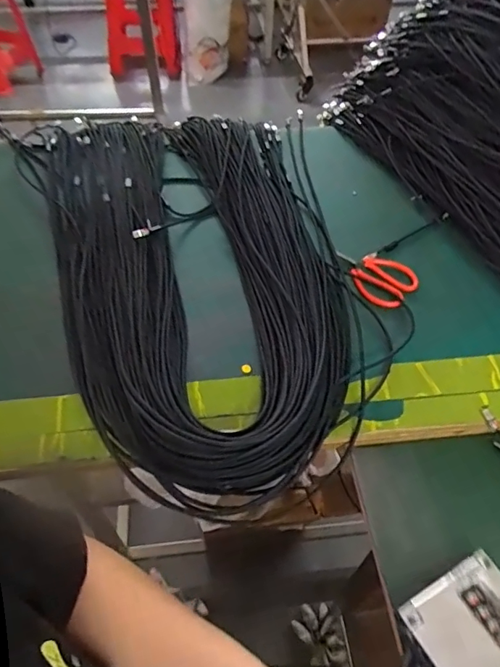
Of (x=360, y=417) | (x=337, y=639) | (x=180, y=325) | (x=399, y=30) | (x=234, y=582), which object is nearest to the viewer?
(x=360, y=417)

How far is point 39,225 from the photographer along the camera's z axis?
0.722 metres

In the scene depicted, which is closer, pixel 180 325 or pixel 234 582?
pixel 180 325

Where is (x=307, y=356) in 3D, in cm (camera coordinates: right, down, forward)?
(6.2, 2.4, 53.7)

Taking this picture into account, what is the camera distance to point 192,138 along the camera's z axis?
2.732ft

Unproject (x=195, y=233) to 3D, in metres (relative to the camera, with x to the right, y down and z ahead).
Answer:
(-0.076, -0.139, 0.698)

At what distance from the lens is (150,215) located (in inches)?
26.85

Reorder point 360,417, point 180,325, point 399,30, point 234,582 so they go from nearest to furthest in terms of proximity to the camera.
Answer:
point 360,417
point 180,325
point 399,30
point 234,582

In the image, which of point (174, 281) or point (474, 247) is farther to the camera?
point (474, 247)

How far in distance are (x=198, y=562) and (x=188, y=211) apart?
83.5cm

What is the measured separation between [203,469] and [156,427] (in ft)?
0.194

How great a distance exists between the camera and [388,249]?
68.6 centimetres

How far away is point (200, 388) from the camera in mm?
552

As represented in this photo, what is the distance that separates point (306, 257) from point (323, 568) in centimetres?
85.8

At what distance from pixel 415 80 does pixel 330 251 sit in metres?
0.379

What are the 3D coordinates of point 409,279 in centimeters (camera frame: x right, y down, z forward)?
(20.9, -7.0, 65.6)

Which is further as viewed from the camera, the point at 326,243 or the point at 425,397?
the point at 326,243

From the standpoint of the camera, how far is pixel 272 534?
1.190 metres

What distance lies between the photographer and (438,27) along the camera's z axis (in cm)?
80.2

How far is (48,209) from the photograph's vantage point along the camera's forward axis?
0.726 meters

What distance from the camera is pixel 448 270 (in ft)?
2.217

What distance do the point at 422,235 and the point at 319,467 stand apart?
423mm

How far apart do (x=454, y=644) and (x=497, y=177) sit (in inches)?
22.07
